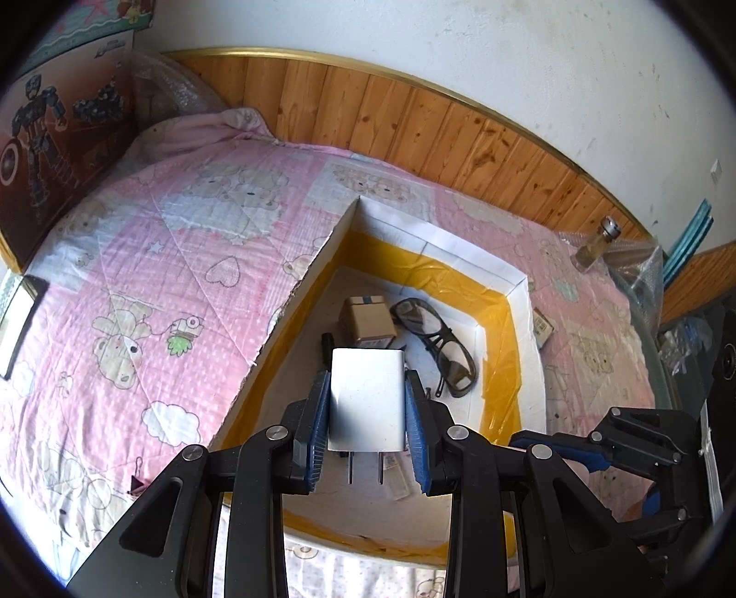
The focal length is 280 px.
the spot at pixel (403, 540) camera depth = 8.1 inches
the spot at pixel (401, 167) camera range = 24.7 inches
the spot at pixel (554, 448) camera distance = 4.0 inches
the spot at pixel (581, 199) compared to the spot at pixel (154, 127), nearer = the spot at pixel (154, 127)
